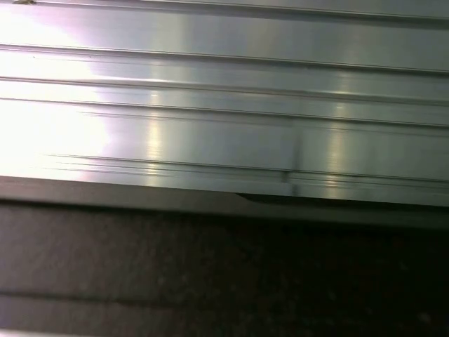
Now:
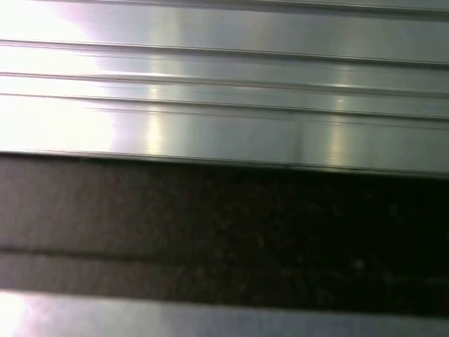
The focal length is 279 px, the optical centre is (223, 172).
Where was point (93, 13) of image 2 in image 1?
[95, 19]
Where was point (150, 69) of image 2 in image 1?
[151, 75]
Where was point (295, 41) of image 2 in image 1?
[296, 48]
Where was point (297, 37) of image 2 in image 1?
[298, 44]
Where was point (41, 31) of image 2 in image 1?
[42, 36]
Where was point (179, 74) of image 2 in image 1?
[180, 79]
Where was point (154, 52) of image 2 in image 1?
[155, 58]
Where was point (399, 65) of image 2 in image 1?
[399, 73]
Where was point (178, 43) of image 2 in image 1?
[179, 49]
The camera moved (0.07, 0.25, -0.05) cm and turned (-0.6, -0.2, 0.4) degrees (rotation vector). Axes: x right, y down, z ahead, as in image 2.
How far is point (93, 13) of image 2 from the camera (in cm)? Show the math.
Same point in image 1: (95, 19)
Lens distortion: small
Without the rotation = (95, 19) rotated by (0.6, 0.2, -0.4) degrees = (94, 16)
Parallax in y = 16 − 13 = 3 px, too small to triangulate
Depth by eye ≈ 20.3 cm
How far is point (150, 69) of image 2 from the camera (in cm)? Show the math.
Same point in image 1: (151, 75)
Lens distortion: small
Without the rotation = (151, 75) rotated by (0.6, 0.2, -0.4) degrees = (151, 72)
Parallax in y = 72 − 69 = 3 px, too small to triangulate
Depth by eye ≈ 20.1 cm
